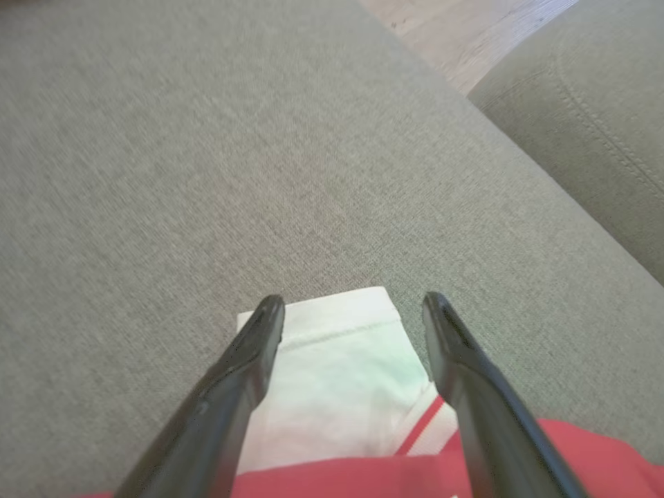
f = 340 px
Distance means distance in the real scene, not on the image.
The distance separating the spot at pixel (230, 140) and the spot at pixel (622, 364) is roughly 23 cm.
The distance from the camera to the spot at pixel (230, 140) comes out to 17 cm.
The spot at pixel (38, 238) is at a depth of 15 cm.
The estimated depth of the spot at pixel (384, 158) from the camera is 18 cm.
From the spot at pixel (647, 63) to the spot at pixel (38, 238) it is 44 cm.
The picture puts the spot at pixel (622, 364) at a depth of 16 cm.
